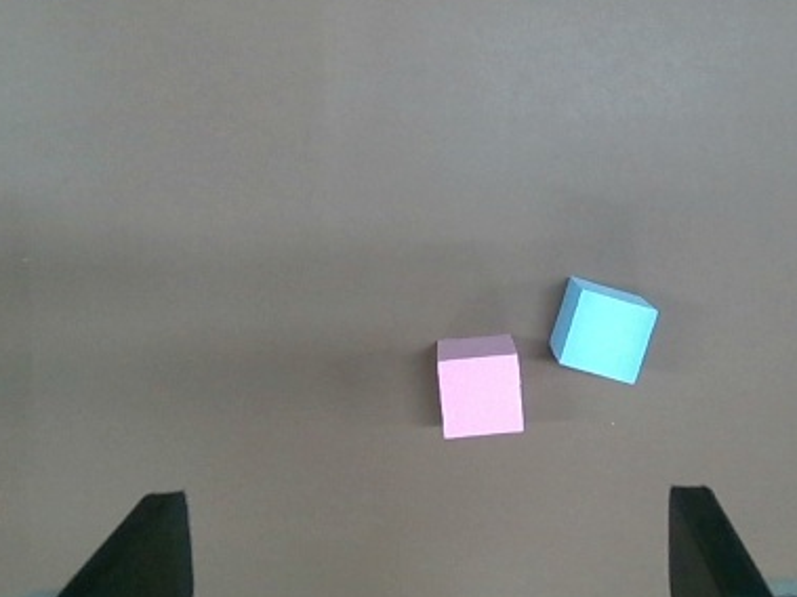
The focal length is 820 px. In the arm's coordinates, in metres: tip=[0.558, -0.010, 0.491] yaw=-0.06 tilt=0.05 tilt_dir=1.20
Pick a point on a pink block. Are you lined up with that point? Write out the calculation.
Pink block: at (476, 366)
Where the gripper would land: (456, 240)
Error right in the picture ≈ 0.014 m
Error up in the picture ≈ -0.088 m
Picture right, in the arm's axes = (cos(yaw), sin(yaw)) = (cos(-0.06), sin(-0.06)) = (0.998, -0.060)
Picture up, in the arm's axes = (-sin(yaw), cos(yaw)) = (0.060, 0.998)
Move = error right × picture right + error up × picture up = 0.014 × (0.998, -0.060) + (-0.088) × (0.060, 0.998) = (0.009, -0.089) m
Target = tip + move = (0.558, -0.010) + (0.009, -0.089) = (0.567, -0.099) m
Length of the move = √(0.009² + (-0.089)²) = 0.089 m
Lined up (within 0.02 m)? 0.089 ≥ 0.02, so no
